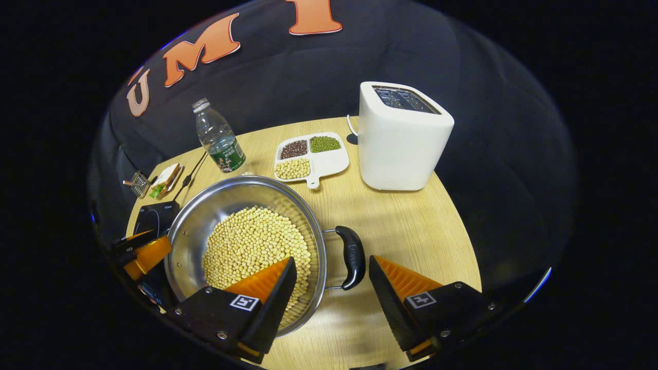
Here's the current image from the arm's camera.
Input: Pick the farther one: the white toaster at (403, 136) or the white divided dish at (311, 159).
Output: The white divided dish.
Input: Checking: how far is the spot at (237, 291) from the white divided dish at (311, 159)?
Output: 0.293 metres.
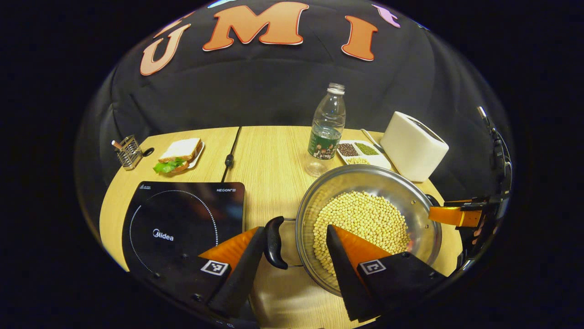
Input: Pick the farther one: the spot at (234, 147) or the plate at (195, 161).
Output: The spot at (234, 147).
Input: Checking: how far is the plate at (195, 161) from the spot at (211, 210)?
Output: 0.218 metres.
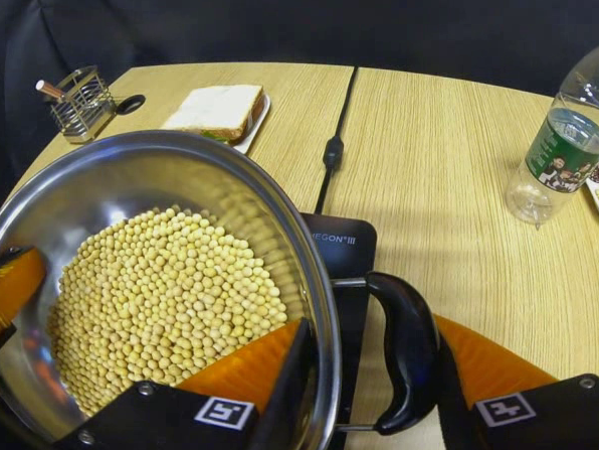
Input: Pick the farther one: the wooden table at (458, 167) or the pot at (118, 167).
Output: The wooden table.
Input: Checking: how far is the wooden table at (458, 167) from the plastic bottle at (580, 117)?
Output: 0.157 metres.
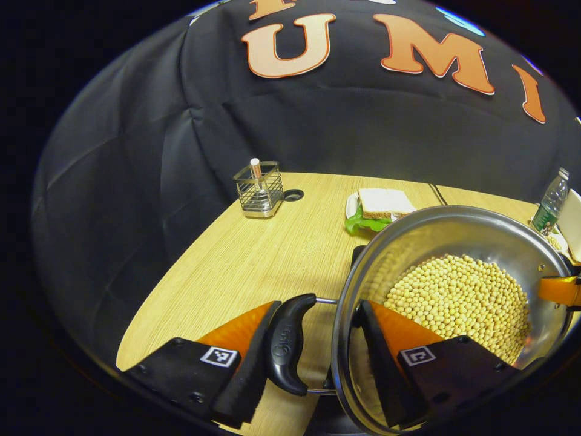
Input: Pick the farther one: the black side handle at (286, 345) or the spot at (373, 166).
Output: The spot at (373, 166).
Input: Checking: how far is the steel pot at (462, 231) from the plate at (351, 206)?
Output: 0.257 metres.
